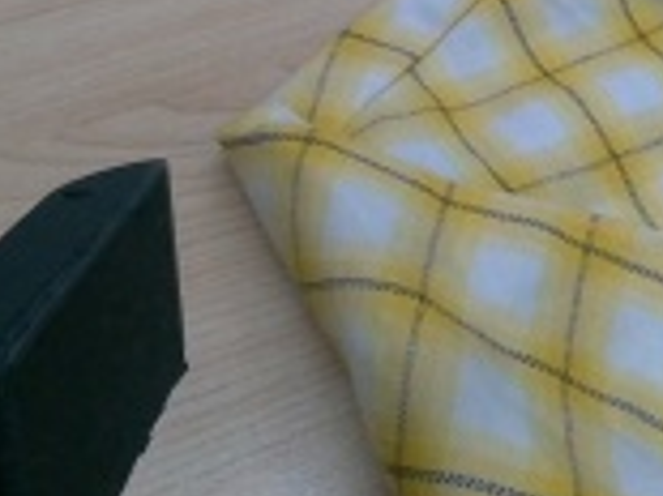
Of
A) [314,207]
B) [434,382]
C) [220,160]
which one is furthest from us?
[220,160]

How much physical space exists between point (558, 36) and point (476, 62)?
0.02m

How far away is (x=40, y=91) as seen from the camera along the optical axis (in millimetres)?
215

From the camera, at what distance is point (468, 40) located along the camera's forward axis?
220 millimetres

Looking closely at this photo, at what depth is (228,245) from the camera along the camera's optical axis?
196 millimetres

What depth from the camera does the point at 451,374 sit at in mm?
150

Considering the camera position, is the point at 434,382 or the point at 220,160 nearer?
the point at 434,382

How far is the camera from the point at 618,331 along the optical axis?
17.3 centimetres

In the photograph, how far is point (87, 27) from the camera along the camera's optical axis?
22.6cm

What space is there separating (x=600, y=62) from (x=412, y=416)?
0.376 ft

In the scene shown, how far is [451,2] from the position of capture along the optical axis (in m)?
0.22

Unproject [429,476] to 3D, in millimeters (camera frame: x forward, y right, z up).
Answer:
(143, 15, -34)

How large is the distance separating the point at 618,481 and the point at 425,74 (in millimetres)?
106

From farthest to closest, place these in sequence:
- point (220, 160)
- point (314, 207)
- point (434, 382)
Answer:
point (220, 160)
point (314, 207)
point (434, 382)

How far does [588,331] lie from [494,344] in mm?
21

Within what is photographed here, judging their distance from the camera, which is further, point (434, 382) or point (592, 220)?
point (592, 220)

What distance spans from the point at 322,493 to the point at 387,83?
3.64 inches

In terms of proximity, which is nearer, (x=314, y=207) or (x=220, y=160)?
(x=314, y=207)

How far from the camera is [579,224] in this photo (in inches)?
7.13

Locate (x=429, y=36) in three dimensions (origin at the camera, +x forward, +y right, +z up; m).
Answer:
(0.219, 0.024, 0.051)

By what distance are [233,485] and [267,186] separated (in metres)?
0.06

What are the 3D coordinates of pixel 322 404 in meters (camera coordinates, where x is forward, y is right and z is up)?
(0.179, -0.001, -0.029)

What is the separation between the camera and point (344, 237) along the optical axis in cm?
16.7
